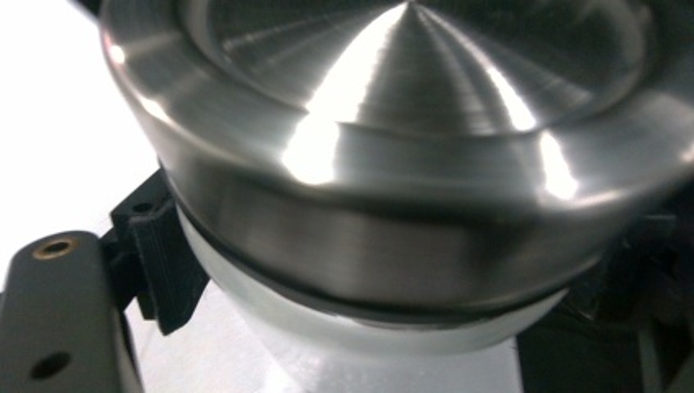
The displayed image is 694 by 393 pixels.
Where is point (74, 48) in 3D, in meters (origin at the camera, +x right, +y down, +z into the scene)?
(-0.252, -0.137, 0.326)

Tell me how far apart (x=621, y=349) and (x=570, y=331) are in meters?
0.030

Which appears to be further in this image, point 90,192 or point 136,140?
point 136,140

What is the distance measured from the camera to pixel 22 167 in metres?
0.244

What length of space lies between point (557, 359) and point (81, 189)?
1.048 ft

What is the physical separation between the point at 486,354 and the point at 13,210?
0.304 m

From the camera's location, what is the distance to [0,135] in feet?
0.847

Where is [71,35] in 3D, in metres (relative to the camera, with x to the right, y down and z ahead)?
(-0.263, -0.154, 0.336)

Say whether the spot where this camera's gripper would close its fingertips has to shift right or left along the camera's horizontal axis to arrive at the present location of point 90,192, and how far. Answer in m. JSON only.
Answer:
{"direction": "left", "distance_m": 0.178}

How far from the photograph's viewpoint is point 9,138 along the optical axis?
25.8 cm

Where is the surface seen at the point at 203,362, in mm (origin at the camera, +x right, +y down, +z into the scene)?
(-75, 87, 186)

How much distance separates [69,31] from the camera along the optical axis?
33.9cm

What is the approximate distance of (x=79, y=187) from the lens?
23.9 cm

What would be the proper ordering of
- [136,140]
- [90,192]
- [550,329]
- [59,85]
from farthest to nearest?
[59,85]
[136,140]
[90,192]
[550,329]

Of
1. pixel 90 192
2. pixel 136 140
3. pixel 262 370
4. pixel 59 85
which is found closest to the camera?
pixel 262 370

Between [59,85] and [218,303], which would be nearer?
[218,303]

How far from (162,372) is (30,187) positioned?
16.1 cm

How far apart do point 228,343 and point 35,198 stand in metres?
0.165

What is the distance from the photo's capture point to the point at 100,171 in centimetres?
24.8

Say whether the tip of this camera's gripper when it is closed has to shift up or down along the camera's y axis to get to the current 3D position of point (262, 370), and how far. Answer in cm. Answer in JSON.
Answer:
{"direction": "down", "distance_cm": 9.6}

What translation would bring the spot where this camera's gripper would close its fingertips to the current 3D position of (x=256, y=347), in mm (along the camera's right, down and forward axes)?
(-54, 86, 84)

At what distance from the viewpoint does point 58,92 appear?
290mm

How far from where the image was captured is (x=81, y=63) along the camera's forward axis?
1.031 feet

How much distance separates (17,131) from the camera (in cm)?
26.2

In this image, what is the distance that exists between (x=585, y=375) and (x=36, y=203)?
35.2cm

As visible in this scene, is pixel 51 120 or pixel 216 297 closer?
pixel 216 297

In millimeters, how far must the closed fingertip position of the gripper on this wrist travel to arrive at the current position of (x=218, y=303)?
140
